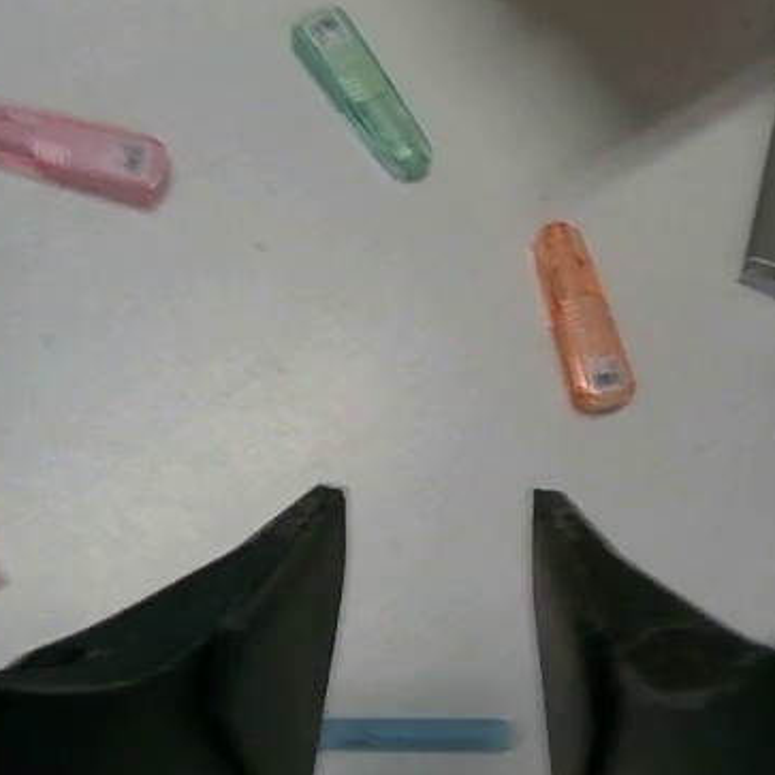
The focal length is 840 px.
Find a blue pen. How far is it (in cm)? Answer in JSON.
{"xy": [419, 737], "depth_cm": 30.9}
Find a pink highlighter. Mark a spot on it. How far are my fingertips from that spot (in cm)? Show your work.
Where the fingertips would meet: pixel (436, 508), depth ≈ 14.9 cm
Pink highlighter: pixel (56, 152), depth ≈ 32.9 cm
Ahead = object depth − fingertip depth = 32.9 − 14.9 = 18.0 cm
Right of the fingertips ≈ -15.7 cm
Down from the fingertips ≈ -12.0 cm
Total distance = √(ahead² + right² + down²) = √(18.0² + (-15.7)² + (-12.0)²) = 26.7 cm
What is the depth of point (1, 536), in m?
0.303
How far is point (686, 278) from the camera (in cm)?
38.7
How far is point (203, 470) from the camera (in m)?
0.323
